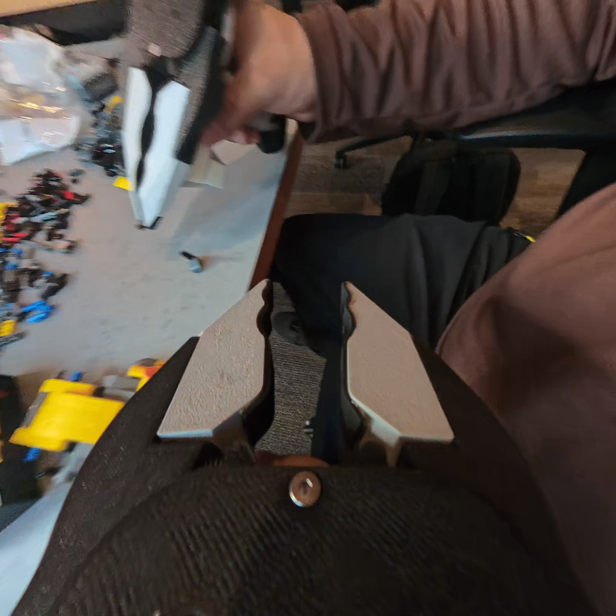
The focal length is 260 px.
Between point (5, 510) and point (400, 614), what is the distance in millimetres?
238

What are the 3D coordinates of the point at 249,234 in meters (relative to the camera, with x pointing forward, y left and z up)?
(0.238, 0.054, 0.068)

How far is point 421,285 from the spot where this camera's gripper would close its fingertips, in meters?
0.18

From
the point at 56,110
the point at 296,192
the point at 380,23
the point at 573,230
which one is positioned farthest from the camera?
the point at 296,192

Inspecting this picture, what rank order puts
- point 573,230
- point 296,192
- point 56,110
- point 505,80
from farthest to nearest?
point 296,192 > point 56,110 > point 505,80 > point 573,230

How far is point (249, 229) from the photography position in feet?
0.79

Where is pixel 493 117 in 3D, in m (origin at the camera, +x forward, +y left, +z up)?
(0.248, -0.178, 0.183)

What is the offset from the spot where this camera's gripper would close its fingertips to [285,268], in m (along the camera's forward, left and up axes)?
(0.221, 0.032, 0.043)

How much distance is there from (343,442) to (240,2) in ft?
1.19

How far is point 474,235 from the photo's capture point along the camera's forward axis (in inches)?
11.76

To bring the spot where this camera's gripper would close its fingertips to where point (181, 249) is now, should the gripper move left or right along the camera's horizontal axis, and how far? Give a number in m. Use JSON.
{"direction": "left", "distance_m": 0.119}

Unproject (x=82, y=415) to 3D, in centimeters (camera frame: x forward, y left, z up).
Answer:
(16.0, 14.0, -6.7)

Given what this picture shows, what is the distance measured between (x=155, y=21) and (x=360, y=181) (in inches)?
44.49

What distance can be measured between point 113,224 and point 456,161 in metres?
0.65

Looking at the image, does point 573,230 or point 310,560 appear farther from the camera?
point 573,230

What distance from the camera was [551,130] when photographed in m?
0.23

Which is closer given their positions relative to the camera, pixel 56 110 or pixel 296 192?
pixel 56 110

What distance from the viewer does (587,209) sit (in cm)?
15.3

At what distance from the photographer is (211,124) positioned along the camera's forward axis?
0.19 metres

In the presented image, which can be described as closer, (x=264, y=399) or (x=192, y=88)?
(x=264, y=399)

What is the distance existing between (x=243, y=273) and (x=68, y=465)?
0.17 m

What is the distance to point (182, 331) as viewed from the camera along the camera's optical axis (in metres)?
0.21

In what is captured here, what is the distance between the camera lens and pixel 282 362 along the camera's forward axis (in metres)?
0.88

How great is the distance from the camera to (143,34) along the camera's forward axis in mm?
165

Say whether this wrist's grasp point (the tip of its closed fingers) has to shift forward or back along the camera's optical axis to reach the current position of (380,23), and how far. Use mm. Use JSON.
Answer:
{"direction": "forward", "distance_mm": 45}

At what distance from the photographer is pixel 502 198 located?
605 millimetres

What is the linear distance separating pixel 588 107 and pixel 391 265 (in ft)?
0.69
